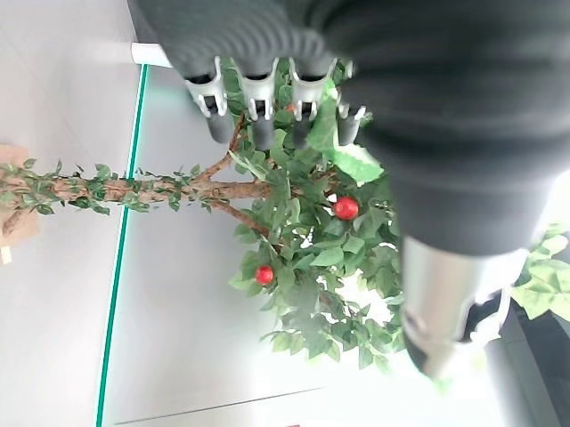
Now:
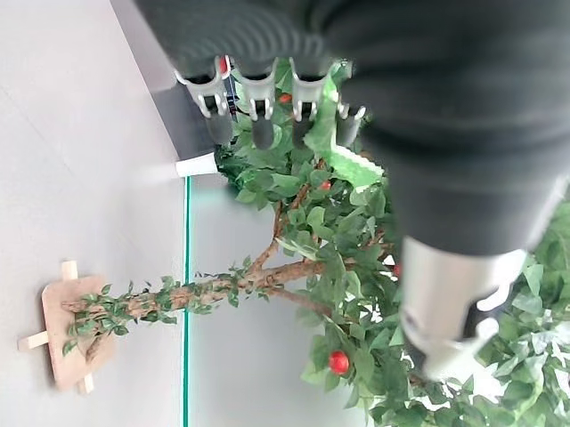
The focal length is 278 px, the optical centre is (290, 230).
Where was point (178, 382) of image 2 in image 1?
[107, 278]
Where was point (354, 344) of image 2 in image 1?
[282, 263]
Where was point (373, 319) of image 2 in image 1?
[303, 245]
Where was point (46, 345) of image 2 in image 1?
out of view
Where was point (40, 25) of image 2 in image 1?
out of view
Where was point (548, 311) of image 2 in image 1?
hidden
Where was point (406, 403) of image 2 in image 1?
[312, 314]
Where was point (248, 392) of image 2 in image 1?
[178, 296]
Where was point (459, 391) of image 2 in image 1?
[356, 313]
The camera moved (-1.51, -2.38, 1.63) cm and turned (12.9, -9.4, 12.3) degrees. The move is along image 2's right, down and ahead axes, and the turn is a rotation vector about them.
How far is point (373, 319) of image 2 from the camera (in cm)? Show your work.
Match in image 1: (303, 245)
Lens distortion: small
Corrected for the turn = (303, 245) rotated by (-12.9, 9.4, -12.3) degrees = (361, 302)
Shift in y = 302 - 319 = -17 px
Pixels from centre = 302 - 230 = 72 px
Depth = (focal length * move down - pixels from centre * move ahead) / shift = (278 * (-2.38) - 72 * 1.63) / (-17) = (-661.64 - 117.36) / (-17) = -779 / (-17) = 45.8 cm
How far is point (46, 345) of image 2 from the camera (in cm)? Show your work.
Match in image 1: out of view, so can't triangulate
Depth ≈ 46.1 cm
